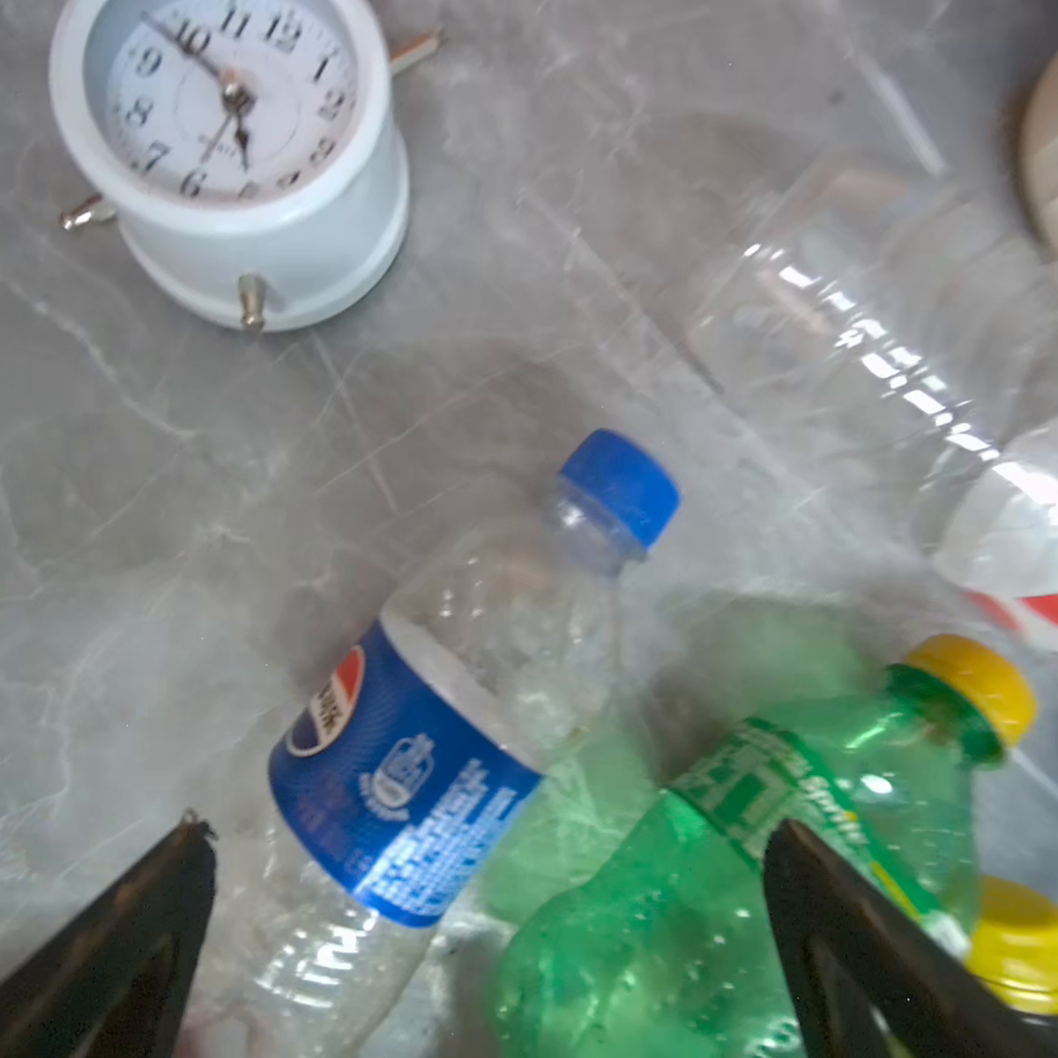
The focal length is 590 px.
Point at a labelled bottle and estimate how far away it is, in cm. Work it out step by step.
Location: (480, 674)
Opposite edges: (328, 681), (515, 812)
Apparent size = √((515 - 328)² + (812 - 681)²) = 228 px
Real size ≈ 5.1 cm
Depth = focal length × real size / apparent size = 590 × 5.1 / 228 = 13.2 cm
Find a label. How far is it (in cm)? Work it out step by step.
Location: (398, 791)
Opposite edges: (308, 703), (478, 865)
Apparent size = √((478 - 308)² + (865 - 703)²) = 235 px
Real size ≈ 5.2 cm
Depth = focal length × real size / apparent size = 590 × 5.2 / 235 = 13.1 cm
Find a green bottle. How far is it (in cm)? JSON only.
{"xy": [638, 967], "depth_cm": 13.0}
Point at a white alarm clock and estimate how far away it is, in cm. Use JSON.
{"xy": [221, 104], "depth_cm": 15.3}
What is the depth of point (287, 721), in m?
0.179
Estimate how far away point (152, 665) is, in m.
0.178
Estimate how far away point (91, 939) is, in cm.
6.7
